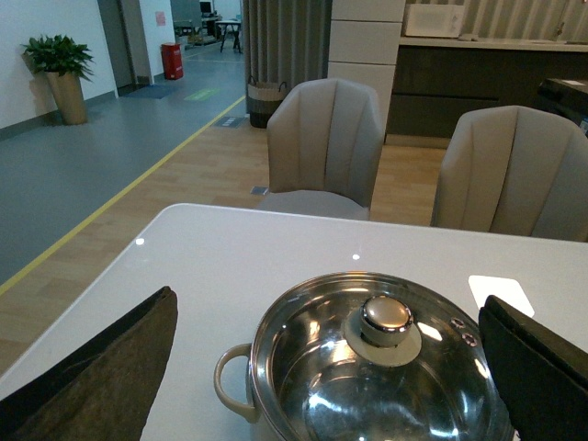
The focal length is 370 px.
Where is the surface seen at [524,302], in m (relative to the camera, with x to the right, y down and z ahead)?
(0.395, 0.131, 0.622)

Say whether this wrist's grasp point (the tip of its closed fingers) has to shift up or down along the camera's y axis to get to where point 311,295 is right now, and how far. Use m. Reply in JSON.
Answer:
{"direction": "down", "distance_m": 0.057}

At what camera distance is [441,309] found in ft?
1.330

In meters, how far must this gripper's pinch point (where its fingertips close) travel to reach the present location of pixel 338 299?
0.334

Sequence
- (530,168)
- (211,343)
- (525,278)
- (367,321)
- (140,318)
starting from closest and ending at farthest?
1. (140,318)
2. (367,321)
3. (211,343)
4. (525,278)
5. (530,168)

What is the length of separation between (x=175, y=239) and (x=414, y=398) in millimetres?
554

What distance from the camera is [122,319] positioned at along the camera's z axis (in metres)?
0.084

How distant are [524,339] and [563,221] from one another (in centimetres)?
128.2

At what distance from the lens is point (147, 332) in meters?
0.082

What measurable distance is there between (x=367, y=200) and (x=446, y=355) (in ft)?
3.742

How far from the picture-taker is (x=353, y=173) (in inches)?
59.45

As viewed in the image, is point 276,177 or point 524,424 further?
point 276,177

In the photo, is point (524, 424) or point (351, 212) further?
point (351, 212)

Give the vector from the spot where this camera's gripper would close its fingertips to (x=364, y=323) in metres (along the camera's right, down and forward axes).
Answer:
(0.052, 0.062, 0.212)

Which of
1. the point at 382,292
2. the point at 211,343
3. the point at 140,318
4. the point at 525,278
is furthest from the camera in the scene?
the point at 525,278

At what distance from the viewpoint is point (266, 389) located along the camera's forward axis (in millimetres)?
313

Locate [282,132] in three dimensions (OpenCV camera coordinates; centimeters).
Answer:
(-4.4, -38.1, 150.1)

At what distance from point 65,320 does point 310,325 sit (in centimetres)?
40.6

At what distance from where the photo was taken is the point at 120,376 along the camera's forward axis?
73 millimetres

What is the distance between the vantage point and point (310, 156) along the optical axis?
1.577 meters

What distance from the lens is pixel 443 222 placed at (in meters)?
1.165

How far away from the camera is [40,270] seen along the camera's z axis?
1.897 meters

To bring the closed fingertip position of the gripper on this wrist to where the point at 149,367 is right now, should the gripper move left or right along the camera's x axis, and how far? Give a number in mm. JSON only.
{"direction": "left", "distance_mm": 42}

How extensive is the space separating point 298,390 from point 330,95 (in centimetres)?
131.2

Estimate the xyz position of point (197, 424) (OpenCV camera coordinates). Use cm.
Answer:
(-11.0, 22.8, 42.0)

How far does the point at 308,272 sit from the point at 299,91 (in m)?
1.045

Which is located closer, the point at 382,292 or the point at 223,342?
the point at 382,292
